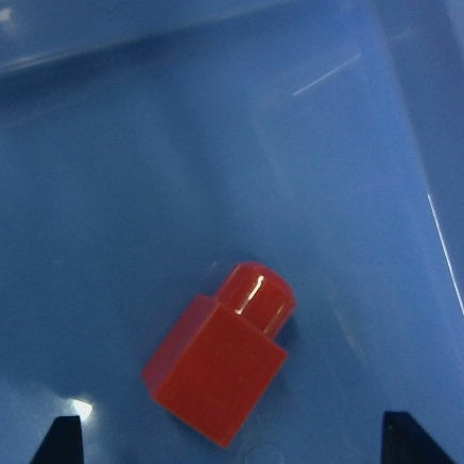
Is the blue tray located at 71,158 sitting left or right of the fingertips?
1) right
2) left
2

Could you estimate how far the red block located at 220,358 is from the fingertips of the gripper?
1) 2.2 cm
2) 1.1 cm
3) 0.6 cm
1

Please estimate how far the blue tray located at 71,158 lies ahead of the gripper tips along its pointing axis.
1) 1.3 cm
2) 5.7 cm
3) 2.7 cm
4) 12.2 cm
3

